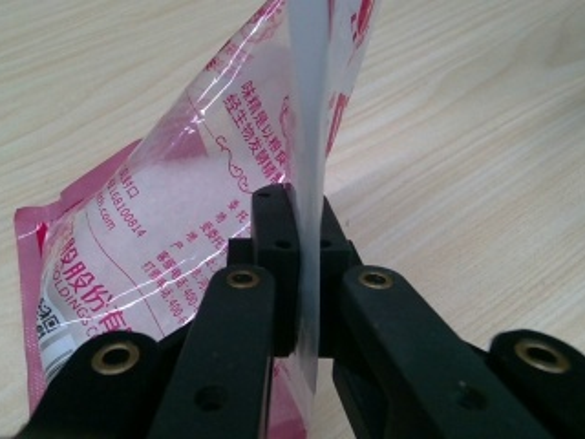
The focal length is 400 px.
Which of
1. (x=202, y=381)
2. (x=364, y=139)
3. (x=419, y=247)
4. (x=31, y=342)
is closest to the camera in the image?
(x=202, y=381)

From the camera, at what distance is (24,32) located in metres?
0.24

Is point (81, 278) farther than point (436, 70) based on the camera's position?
No

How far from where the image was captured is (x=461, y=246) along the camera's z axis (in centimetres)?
18.9

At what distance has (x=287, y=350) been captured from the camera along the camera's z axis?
0.274ft

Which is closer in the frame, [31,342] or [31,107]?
[31,342]

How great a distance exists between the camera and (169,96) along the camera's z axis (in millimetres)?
224

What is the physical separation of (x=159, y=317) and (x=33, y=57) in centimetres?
19.2

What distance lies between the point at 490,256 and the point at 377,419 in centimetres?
14.3

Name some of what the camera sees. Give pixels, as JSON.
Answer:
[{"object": "packet", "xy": [183, 238]}]

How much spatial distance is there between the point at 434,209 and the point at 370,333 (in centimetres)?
14.6

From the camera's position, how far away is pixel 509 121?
0.755ft

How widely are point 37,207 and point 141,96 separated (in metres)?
0.09

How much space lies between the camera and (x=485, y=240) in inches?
7.52

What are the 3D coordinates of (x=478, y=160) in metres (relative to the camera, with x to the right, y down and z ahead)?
(0.096, -0.031, 0.215)

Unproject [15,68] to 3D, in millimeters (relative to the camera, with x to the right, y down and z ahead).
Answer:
(-169, -92, 227)

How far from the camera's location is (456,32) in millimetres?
268

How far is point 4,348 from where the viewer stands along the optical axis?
0.15m
